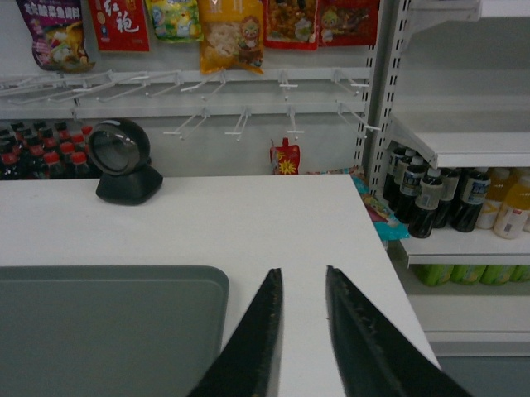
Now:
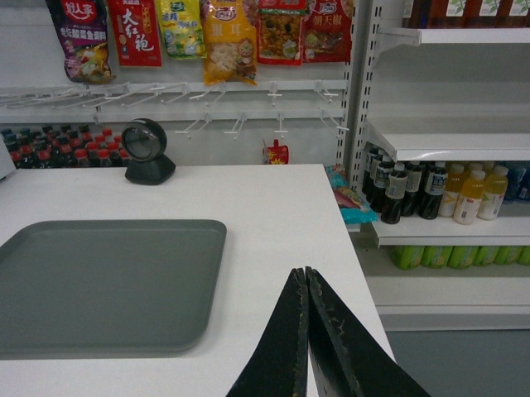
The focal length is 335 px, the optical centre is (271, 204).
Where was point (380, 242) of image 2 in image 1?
[410, 261]
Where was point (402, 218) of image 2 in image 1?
[433, 231]
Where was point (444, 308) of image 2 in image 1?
[480, 335]
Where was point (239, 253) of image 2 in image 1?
hidden
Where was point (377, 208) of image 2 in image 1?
[403, 218]
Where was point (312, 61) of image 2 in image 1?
[330, 45]
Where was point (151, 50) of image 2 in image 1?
[135, 32]
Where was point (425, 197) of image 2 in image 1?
[461, 206]
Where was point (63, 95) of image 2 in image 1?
[33, 86]
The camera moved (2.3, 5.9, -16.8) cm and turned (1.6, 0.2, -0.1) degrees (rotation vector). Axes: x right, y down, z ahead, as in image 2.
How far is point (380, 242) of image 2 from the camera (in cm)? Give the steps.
Match in image 1: (410, 261)
Lens distortion: small
Without the rotation = (410, 261) rotated by (-1.6, -0.2, 0.1) degrees = (409, 271)
Disparity in x = 409 - 380 = 29 px
Pixels from centre = 409 - 271 = 138 px
Depth = (focal length * move right - pixels from centre * move ahead) / disparity = (335 * 2.3 - 138 * (-16.8)) / 29 = (770.5 - (-2318.4)) / 29 = 3088.9 / 29 = 106.5 cm
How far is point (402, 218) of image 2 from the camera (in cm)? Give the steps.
Match in image 1: (433, 231)
Lens distortion: small
Without the rotation = (433, 231) rotated by (-1.6, -0.2, 0.1) degrees = (432, 241)
Disparity in x = 432 - 402 = 30 px
Pixels from centre = 432 - 271 = 161 px
Depth = (focal length * move right - pixels from centre * move ahead) / disparity = (335 * 2.3 - 161 * (-16.8)) / 30 = (770.5 - (-2704.8)) / 30 = 3475.3 / 30 = 115.8 cm
